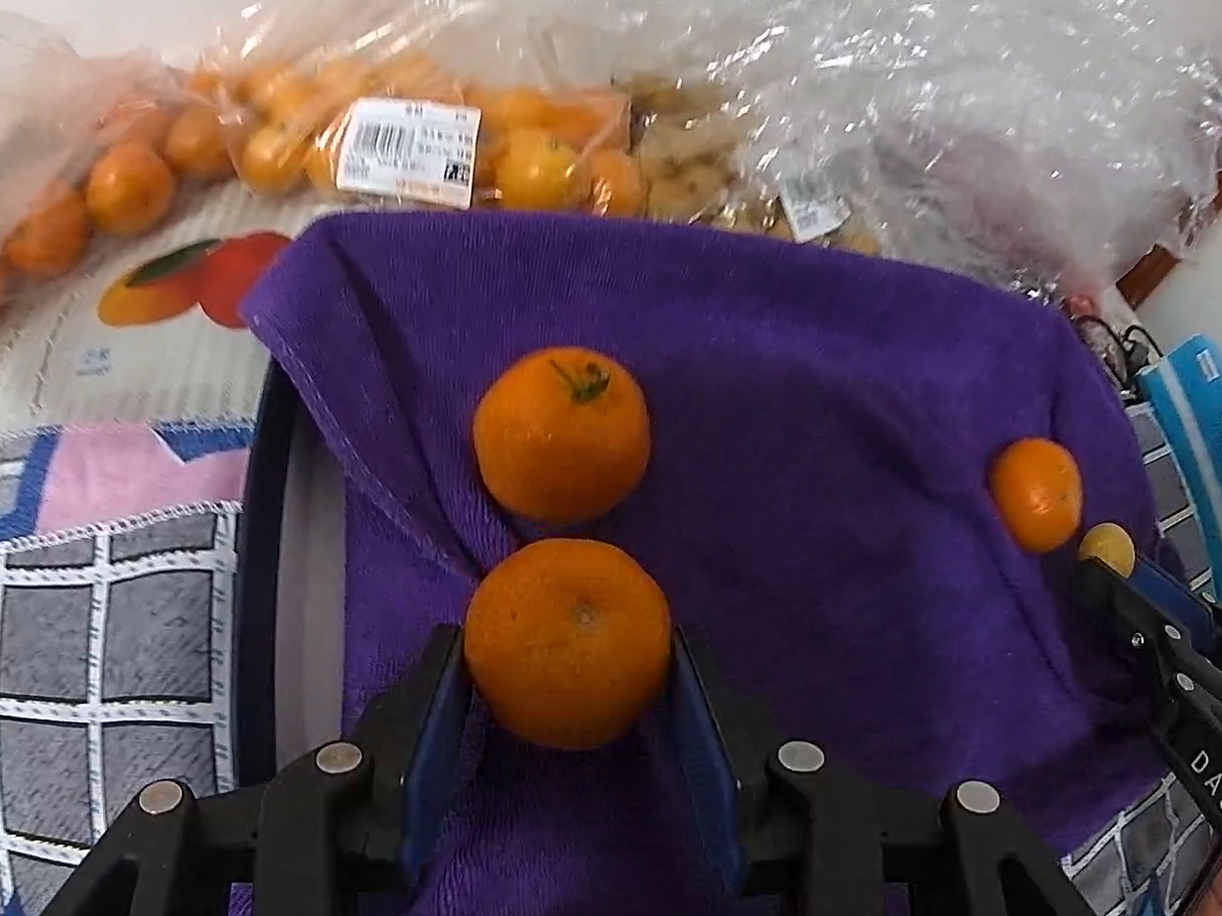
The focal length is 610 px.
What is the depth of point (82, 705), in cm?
11.4
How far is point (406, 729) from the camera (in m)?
0.081
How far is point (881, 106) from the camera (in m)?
0.178
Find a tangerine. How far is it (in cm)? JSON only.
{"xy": [564, 628], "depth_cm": 10.0}
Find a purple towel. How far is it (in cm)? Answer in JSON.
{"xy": [834, 404], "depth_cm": 19.3}
